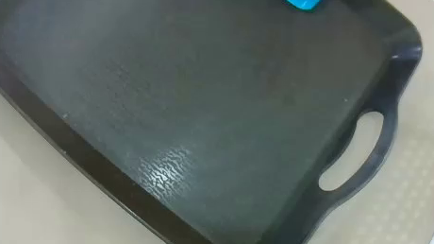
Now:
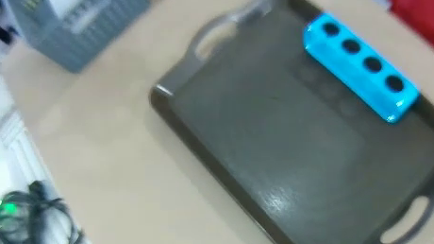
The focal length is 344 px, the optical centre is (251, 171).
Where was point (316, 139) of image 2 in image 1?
[193, 42]
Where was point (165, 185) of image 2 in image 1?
out of view
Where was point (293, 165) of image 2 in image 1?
[160, 87]
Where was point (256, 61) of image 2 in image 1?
out of view
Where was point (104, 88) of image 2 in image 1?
out of view
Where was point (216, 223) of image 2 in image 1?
[50, 201]
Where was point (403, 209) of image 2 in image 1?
[344, 135]
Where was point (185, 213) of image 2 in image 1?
[4, 193]
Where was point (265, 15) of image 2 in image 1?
out of view
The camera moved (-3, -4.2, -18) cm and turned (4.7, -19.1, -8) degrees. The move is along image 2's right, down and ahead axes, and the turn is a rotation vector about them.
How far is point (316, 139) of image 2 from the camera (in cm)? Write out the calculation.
In image 1: (193, 42)
Lens distortion: too large to triangulate
Depth by eye ≈ 46.1 cm
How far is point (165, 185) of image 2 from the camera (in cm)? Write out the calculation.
In image 1: out of view, so can't triangulate
Depth by eye ≈ 48.8 cm
